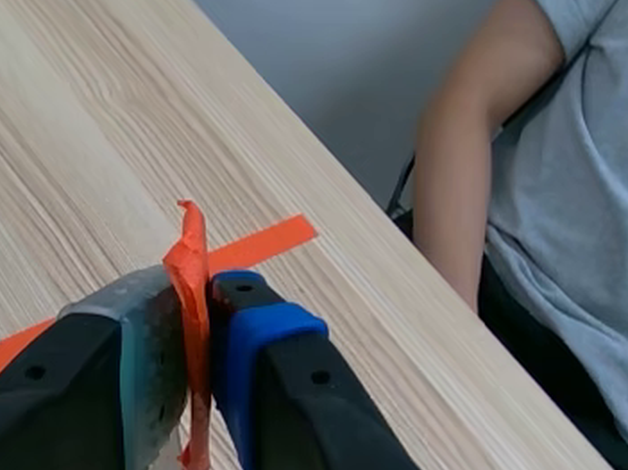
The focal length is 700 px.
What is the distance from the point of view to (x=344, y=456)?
7.3 centimetres

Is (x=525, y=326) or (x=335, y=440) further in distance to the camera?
(x=525, y=326)

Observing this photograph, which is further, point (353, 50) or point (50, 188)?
point (353, 50)

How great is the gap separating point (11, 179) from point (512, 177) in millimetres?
514

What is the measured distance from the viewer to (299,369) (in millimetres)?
92

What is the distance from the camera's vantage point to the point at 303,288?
1.420 ft

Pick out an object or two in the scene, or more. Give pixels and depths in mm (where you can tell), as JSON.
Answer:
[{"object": "orange clip", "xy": [194, 286]}, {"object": "strip", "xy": [194, 324], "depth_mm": 117}]

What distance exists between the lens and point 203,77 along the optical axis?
51.9 cm

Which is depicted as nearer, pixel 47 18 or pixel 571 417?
pixel 47 18

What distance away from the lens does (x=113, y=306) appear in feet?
0.336

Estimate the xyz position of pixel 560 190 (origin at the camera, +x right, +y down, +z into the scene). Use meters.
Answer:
(0.237, -0.042, 0.696)

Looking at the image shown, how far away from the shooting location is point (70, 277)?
37.2 centimetres

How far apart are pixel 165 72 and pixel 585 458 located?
1.259 ft

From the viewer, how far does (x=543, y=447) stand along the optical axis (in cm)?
43.2

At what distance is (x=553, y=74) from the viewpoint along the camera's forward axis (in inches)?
28.95

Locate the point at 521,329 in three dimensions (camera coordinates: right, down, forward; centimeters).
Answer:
(20.3, 9.4, 69.7)

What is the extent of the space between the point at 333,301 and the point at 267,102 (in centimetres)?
17.5

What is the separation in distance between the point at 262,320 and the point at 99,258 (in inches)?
12.02
